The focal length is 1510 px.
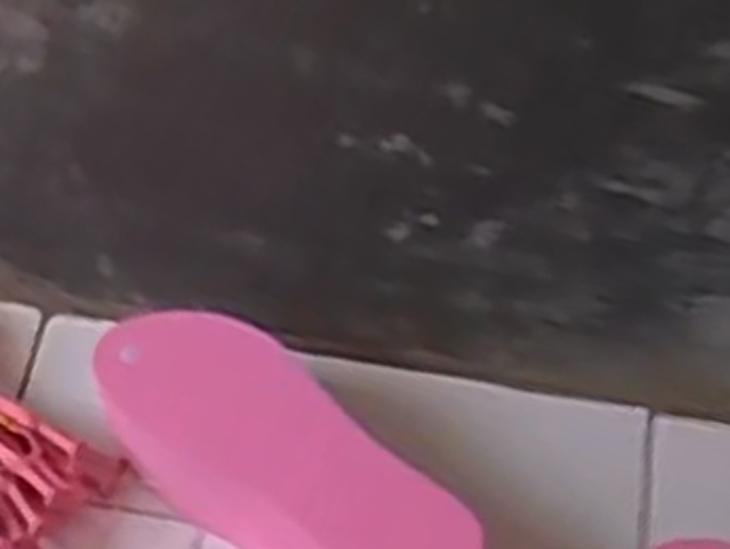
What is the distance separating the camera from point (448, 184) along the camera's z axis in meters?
0.836

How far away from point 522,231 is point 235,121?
0.172m

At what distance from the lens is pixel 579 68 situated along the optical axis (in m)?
0.755

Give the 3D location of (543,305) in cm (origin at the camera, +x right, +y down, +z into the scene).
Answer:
(10.4, 1.8, 89.8)

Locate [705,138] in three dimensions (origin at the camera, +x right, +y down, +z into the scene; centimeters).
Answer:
(17.0, -6.8, 77.7)

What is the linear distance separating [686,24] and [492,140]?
0.125m

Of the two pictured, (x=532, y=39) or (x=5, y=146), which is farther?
(x=5, y=146)

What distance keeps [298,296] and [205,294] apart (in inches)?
2.32

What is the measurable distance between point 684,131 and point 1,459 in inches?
16.31

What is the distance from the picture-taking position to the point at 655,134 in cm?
78.2

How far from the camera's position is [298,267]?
908mm

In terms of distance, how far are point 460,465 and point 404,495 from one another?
12.1 centimetres

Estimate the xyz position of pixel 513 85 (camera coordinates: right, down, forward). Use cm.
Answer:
(7.4, -9.5, 77.1)

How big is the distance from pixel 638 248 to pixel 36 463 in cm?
35.9

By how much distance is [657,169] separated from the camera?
80.0 cm

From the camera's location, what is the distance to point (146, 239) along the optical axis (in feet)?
2.982

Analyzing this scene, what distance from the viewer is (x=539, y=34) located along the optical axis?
74.3 cm

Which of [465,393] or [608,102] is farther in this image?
[465,393]

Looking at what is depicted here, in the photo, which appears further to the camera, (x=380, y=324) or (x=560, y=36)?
(x=380, y=324)

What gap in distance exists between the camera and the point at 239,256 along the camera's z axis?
910 mm

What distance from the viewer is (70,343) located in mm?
963
